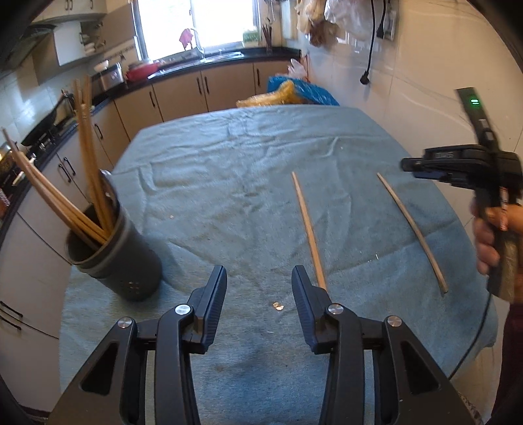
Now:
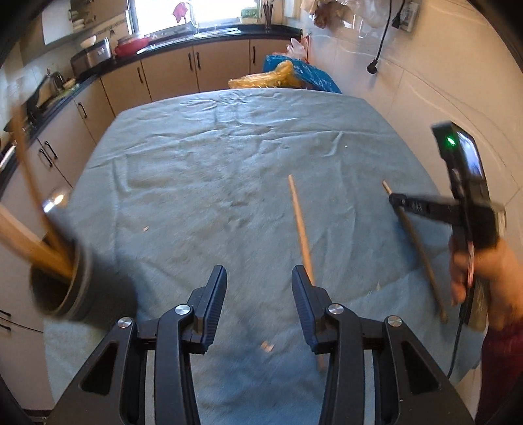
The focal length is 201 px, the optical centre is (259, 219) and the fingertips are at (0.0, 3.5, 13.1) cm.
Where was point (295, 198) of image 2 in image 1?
[298, 188]
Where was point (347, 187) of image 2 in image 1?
[343, 179]
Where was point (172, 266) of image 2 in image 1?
[195, 243]
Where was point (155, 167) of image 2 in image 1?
[177, 171]
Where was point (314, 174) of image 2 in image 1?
[314, 171]
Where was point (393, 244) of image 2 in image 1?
[388, 222]
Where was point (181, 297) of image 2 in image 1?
[202, 268]
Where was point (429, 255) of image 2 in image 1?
[423, 232]
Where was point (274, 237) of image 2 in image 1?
[281, 218]
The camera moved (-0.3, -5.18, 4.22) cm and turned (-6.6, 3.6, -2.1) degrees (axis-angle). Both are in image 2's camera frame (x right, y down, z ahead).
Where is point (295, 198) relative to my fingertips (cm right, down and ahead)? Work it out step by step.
Match in image 1: (298, 188)
Lens distortion: small
Corrected for the turn = (298, 188) rotated by (6.6, -3.6, 2.1) degrees = (287, 165)
Disparity in y = 165 − 198 = -33 px
Pixels from centre = 165 − 219 = -54 px
Depth = (focal length × move down − pixels from centre × move ahead) ÷ disparity = (201 × (-5.18) − (-54) × 4.22) ÷ (-33) = (-1041.18 − (-227.88)) ÷ (-33) = -813.3 ÷ (-33) = 24.6 cm
Right of the camera = (x − centre x) × depth ÷ focal length = (295 − 259) × 24.6 ÷ 201 = 4.4 cm
Down from the camera = (y − centre y) × depth ÷ focal length = (198 − 219) × 24.6 ÷ 201 = -2.6 cm
Offset = (right, down, depth) − fingertips = (4.4, -2.6, 24.6) − (0.0, 3.5, 13.1) = (4.4, -6.1, 11.5) cm
Between the fingers? no
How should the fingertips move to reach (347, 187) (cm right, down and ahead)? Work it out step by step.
Match in image 1: (343, 179)
Lens distortion: small
Corrected for the turn = (343, 179) rotated by (6.6, -3.6, 2.1) degrees = (333, 158)
Disparity in y = 158 − 187 = -29 px
Pixels from centre = 158 − 219 = -61 px
Depth = (focal length × move down − pixels from centre × move ahead) ÷ disparity = (201 × (-5.18) − (-61) × 4.22) ÷ (-29) = (-1041.18 − (-257.42)) ÷ (-29) = -783.76 ÷ (-29) = 27.0 cm
Right of the camera ≈ 12.8 cm
Down from the camera ≈ -4.6 cm
Offset = (right, down, depth) − fingertips = (12.8, -4.6, 27.0) − (0.0, 3.5, 13.1) = (12.8, -8.1, 13.9) cm
Between the fingers? no
